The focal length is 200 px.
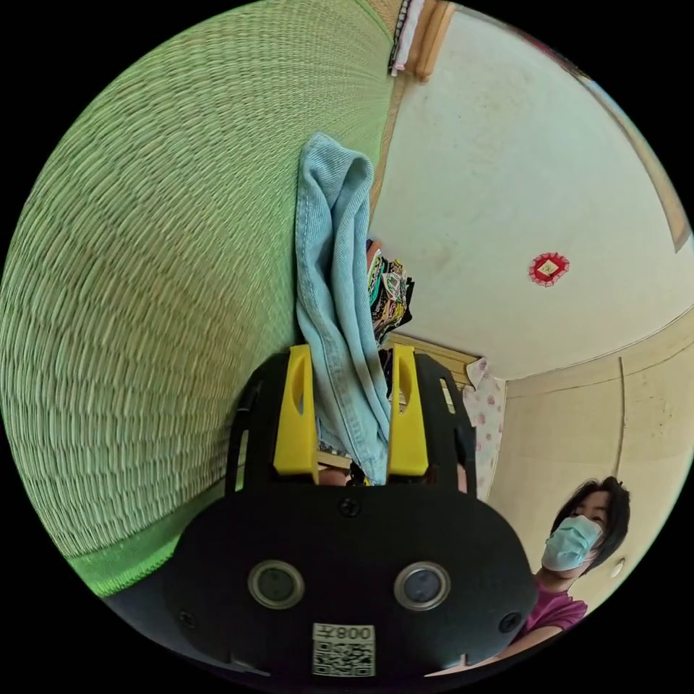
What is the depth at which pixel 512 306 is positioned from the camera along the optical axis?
1.40 m

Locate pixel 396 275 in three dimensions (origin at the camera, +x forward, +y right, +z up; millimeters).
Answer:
(1270, 309, 516)

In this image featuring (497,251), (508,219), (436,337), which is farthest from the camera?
(436,337)

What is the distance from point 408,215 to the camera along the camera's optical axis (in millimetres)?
1036

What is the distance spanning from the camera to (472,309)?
1.68 metres

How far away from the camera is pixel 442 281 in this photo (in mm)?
1493

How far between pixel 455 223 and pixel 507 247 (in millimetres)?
381

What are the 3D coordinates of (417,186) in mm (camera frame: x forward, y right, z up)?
(836, 363, 898)

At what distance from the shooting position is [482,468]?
202.4cm

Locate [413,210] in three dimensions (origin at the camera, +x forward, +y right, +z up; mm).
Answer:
(996, 374, 845)

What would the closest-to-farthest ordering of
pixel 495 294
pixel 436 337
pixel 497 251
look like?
pixel 497 251 < pixel 495 294 < pixel 436 337

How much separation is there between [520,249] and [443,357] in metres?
1.79

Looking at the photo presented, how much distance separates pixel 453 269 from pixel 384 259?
20.73 inches

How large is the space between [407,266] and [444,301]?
20.97 inches

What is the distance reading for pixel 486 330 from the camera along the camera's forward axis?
75.25 inches

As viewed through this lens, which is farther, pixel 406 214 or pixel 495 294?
pixel 495 294

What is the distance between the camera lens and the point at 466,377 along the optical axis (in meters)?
2.50

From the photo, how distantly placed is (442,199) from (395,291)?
2.052 feet

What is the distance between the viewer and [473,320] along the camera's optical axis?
1.83m

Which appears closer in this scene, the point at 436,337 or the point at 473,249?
the point at 473,249

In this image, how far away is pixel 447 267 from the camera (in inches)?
52.48

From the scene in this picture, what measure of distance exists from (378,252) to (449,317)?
110.2cm
